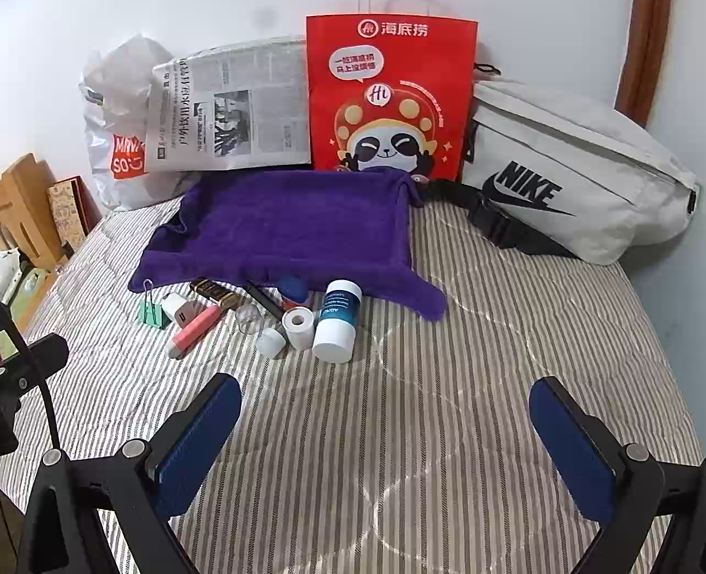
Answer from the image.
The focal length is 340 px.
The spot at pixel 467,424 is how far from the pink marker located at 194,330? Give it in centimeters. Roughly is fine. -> Roughly 28 cm
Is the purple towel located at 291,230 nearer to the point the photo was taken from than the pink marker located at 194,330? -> No
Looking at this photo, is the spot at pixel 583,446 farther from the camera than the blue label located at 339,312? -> No
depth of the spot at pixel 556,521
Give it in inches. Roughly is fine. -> Roughly 7 in
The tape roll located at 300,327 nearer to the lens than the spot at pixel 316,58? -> Yes
